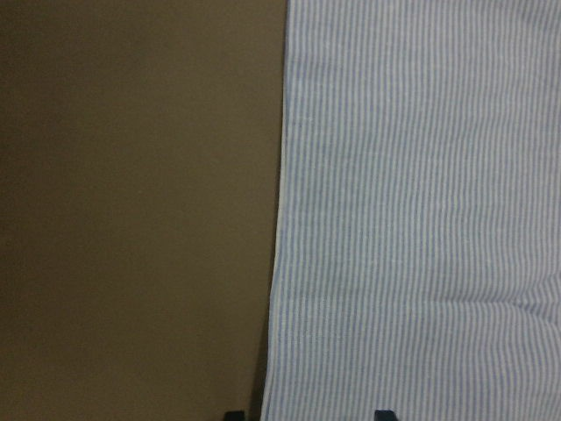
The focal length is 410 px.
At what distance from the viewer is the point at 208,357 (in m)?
0.153

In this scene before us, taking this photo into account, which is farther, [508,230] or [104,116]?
[508,230]

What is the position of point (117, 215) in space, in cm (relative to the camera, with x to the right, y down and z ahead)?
(-6.0, 0.1, 14.9)

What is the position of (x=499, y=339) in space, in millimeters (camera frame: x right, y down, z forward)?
(90, 52, 167)

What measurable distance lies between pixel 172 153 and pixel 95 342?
0.074 metres

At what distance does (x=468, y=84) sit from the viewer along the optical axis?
16.9 cm

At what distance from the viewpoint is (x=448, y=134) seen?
6.58 inches

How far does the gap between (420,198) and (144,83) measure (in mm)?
116

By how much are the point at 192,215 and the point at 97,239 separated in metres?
0.035

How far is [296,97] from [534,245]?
0.384ft

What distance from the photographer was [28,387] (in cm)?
14.4

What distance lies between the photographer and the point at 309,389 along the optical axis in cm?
15.7

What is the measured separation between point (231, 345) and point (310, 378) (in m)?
0.033

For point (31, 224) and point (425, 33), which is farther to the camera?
point (425, 33)

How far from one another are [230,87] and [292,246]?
0.066m

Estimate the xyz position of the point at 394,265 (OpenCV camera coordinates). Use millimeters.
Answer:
(45, 21, 162)

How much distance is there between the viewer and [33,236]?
0.145 m

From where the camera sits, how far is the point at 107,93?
0.150 metres

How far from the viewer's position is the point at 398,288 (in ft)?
0.535

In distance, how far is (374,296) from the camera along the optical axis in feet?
0.530

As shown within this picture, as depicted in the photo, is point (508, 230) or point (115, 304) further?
point (508, 230)
